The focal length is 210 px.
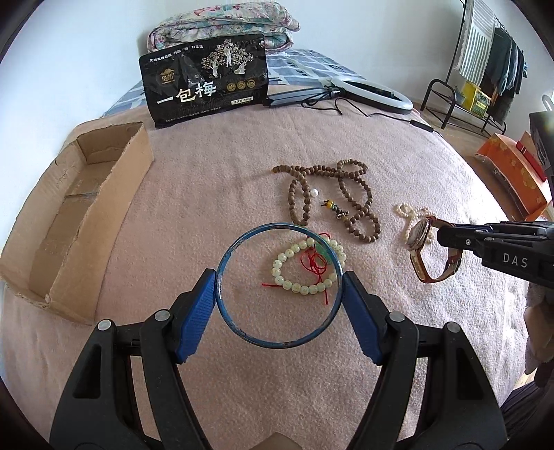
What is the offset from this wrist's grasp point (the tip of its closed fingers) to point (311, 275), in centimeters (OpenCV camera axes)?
(3.0, 1.5, 4.9)

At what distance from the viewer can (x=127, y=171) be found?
0.649 feet

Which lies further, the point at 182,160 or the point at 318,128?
the point at 318,128

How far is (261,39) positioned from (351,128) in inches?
9.74

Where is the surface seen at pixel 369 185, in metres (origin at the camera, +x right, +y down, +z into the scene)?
(0.118, -0.043, 0.254)

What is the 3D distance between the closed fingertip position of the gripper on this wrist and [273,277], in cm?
5.0

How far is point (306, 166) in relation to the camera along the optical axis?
0.891ft

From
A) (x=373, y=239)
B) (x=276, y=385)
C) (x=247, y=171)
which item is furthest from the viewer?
(x=247, y=171)

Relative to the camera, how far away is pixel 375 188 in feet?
0.824

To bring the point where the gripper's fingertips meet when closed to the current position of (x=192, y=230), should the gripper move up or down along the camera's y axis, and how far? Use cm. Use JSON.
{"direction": "up", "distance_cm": 2.3}

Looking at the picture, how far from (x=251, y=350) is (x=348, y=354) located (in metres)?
0.076

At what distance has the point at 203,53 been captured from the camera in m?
0.276

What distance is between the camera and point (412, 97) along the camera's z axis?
155.1cm

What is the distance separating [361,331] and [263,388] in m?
0.100

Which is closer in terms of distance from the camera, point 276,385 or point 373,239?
point 276,385

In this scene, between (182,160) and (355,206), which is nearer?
(355,206)

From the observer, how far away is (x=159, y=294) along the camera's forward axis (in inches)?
6.25

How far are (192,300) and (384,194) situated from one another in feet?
0.812

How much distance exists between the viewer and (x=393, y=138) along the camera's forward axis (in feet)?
1.152

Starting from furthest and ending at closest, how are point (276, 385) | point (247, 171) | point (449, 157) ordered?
1. point (449, 157)
2. point (247, 171)
3. point (276, 385)

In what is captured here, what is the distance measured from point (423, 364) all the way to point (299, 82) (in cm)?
68.9

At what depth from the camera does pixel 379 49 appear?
3.898 ft

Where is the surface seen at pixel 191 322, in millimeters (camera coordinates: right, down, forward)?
(-34, 40, 71)

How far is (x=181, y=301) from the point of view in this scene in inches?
3.13

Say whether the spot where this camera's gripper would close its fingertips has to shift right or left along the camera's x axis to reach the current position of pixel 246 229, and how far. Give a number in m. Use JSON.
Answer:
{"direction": "left", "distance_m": 0.030}

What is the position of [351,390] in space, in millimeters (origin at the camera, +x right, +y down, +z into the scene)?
(58, 133, 118)

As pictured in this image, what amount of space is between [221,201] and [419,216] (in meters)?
0.240
